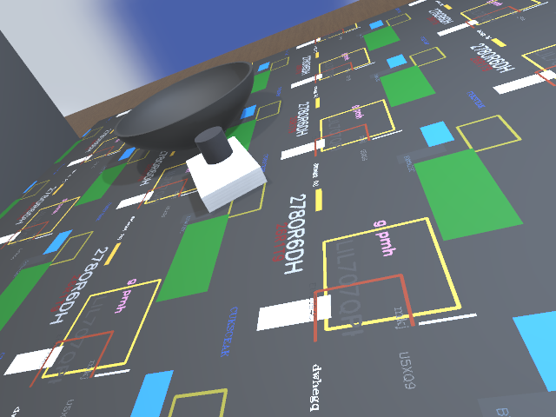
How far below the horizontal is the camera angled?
About 33 deg
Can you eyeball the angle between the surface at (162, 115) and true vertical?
About 45 deg
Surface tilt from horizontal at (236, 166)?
About 0 deg
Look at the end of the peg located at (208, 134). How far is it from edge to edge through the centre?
About 3.2 cm
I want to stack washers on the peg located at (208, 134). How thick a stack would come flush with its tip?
About 2.8 cm
